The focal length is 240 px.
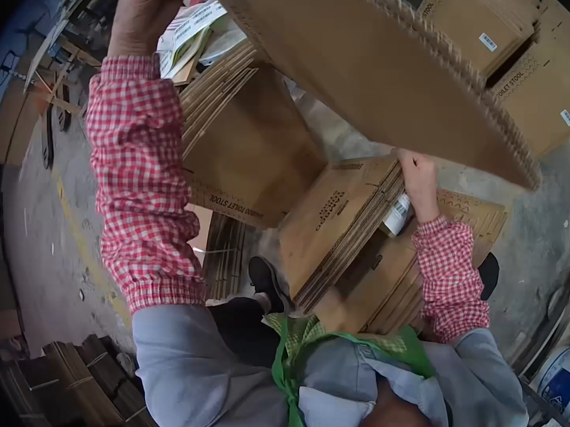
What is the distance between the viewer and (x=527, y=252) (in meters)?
0.64

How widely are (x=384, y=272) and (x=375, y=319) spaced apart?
0.319 ft

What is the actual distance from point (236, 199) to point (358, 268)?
36.0 centimetres

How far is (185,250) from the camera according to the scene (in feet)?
0.75

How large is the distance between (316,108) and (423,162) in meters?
0.59

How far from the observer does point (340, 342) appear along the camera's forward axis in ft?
0.90

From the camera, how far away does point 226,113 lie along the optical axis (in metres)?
0.45

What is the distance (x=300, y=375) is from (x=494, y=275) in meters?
0.45

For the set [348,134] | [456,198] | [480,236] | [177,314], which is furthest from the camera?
[348,134]

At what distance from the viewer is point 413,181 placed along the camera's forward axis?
1.114ft

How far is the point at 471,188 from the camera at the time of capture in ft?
2.39

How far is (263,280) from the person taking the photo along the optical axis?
0.85 metres

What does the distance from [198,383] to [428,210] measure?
0.38m

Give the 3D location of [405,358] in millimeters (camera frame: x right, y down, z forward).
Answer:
(132, 172, 219)

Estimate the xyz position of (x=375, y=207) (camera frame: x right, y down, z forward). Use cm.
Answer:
(14.6, -0.9, 37.6)

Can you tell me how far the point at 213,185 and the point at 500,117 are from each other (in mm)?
550

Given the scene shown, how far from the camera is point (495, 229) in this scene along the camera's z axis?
1.157 ft

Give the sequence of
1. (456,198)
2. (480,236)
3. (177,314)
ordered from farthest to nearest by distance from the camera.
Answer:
(456,198) > (480,236) > (177,314)

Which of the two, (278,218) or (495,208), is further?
(278,218)

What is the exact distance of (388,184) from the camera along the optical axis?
37.4 centimetres

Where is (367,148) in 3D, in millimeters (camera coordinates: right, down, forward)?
(290, -237, 814)

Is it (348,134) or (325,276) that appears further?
(348,134)
